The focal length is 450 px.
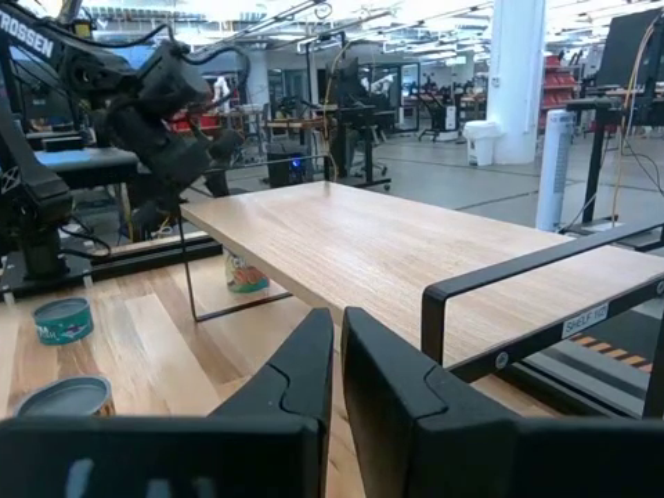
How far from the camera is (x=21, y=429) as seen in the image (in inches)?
1.34

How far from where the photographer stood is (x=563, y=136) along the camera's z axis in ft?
7.52

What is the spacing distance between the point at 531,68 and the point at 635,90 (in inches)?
56.80

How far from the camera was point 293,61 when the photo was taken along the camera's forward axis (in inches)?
154.23

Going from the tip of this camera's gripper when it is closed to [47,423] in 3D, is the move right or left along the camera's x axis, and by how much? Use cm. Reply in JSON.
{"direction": "left", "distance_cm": 2.5}

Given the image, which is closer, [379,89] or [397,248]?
[397,248]

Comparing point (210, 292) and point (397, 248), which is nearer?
point (397, 248)

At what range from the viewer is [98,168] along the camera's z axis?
3.484 ft

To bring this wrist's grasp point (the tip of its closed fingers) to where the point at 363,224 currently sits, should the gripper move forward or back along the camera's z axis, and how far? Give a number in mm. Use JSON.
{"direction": "forward", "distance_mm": 268}

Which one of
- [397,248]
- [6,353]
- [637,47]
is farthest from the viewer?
[637,47]

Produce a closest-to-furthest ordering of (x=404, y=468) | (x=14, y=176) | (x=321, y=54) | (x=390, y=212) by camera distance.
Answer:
(x=404, y=468) < (x=390, y=212) < (x=14, y=176) < (x=321, y=54)

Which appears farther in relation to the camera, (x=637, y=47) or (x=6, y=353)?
(x=637, y=47)

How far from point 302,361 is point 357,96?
13.123 feet

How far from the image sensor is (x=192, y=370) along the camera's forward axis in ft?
1.42

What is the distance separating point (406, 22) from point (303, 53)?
0.93 meters

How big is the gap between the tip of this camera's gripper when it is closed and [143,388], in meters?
0.36

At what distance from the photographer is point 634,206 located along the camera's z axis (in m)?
2.61

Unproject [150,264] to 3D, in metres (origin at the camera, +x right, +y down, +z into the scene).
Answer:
(-0.290, 0.026, 0.702)

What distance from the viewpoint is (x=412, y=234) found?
0.35 m

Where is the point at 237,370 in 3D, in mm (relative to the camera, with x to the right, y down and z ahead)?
(-92, 116, 430)

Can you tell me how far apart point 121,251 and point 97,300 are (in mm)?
168

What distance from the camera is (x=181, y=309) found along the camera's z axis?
56.1 centimetres

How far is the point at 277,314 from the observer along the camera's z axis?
538 millimetres

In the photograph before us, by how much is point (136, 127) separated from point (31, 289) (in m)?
0.29

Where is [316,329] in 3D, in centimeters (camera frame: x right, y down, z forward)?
(-0.3, 1.6, 9.0)

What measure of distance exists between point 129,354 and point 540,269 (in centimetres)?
39.8

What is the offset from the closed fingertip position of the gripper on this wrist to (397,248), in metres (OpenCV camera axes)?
(0.042, -0.020, 0.208)
